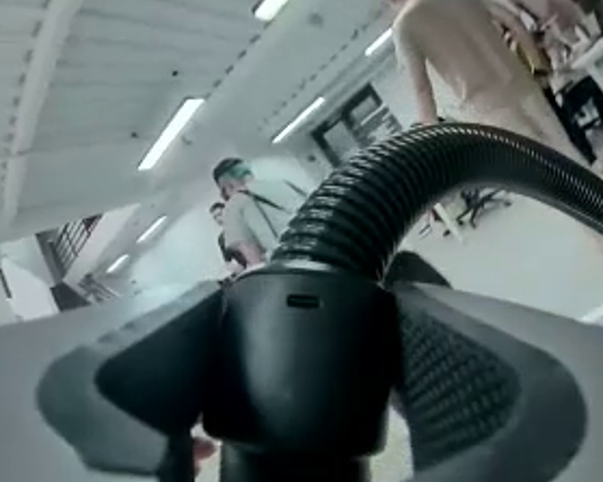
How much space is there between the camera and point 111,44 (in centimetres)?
196.8

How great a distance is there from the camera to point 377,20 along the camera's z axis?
3937 millimetres

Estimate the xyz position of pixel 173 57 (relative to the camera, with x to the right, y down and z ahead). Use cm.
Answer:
(-120.2, -160.7, 253.9)

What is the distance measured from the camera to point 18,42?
1457 millimetres

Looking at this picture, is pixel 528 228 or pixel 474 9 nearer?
pixel 474 9

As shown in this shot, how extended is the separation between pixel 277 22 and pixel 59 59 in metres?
2.126

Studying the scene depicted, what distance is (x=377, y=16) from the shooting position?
3.894 m

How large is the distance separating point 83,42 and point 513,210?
3.936 meters

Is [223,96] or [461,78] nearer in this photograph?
[461,78]

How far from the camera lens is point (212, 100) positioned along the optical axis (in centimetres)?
362.6

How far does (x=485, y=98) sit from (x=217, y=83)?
3022mm

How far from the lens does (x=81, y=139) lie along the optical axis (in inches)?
113.48

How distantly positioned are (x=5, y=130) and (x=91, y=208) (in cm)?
215.3

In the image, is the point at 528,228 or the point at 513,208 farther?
the point at 513,208

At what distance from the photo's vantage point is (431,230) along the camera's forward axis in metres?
3.925

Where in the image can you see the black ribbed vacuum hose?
(558,189)

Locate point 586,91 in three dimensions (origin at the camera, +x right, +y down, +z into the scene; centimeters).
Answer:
(272.0, -116.4, 227.3)

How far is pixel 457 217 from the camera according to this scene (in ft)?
11.764
